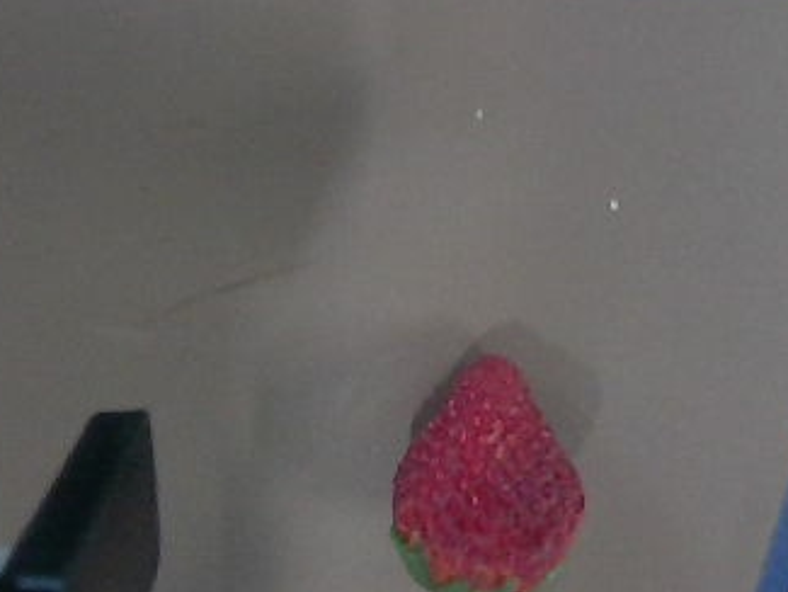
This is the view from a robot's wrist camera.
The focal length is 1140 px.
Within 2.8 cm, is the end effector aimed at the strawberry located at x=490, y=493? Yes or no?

Yes.

